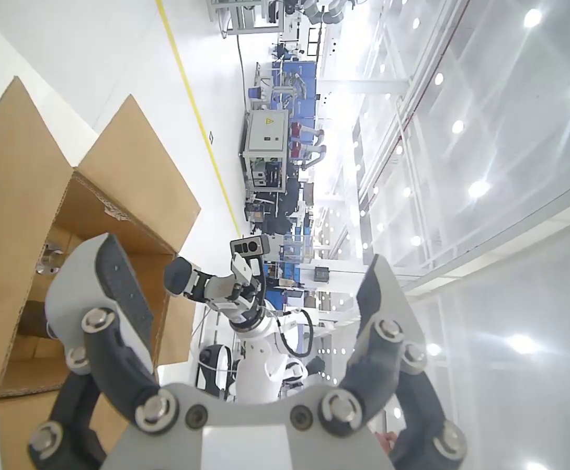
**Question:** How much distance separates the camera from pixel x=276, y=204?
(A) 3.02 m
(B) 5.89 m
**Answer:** (B)

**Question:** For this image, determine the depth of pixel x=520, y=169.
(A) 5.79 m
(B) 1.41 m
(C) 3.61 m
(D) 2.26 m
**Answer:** (C)

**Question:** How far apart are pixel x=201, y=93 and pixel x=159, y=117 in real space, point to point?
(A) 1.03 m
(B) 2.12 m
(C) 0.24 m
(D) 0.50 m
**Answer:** (A)

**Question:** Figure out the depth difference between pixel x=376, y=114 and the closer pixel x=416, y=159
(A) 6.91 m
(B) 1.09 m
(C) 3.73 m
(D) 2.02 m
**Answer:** (B)

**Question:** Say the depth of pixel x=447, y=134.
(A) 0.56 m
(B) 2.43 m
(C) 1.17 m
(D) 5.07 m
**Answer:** (D)

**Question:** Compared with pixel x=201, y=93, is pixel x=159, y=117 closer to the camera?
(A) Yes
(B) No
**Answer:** (A)

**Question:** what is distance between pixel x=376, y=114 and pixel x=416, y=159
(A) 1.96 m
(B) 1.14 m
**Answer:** (A)

